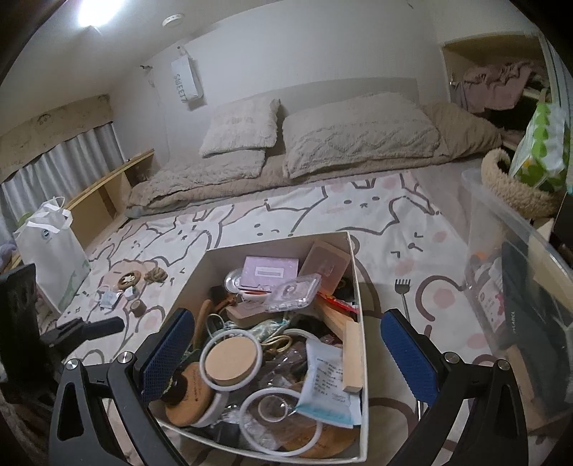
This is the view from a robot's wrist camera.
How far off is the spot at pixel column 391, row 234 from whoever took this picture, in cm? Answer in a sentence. Relative to the camera, the spot at pixel column 391, row 234 sits at a depth of 46 cm.
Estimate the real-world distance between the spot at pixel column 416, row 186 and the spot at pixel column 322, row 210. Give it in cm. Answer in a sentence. Going straight from the spot at pixel column 416, row 186 to the spot at pixel column 322, row 210 covers 30 cm.
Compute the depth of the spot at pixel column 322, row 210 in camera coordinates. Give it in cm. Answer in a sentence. The spot at pixel column 322, row 210 sits 62 cm from the camera.
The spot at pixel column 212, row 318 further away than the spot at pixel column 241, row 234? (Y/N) N
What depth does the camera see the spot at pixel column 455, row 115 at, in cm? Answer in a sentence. Measured from the camera, the spot at pixel column 455, row 115 is 68 cm away.
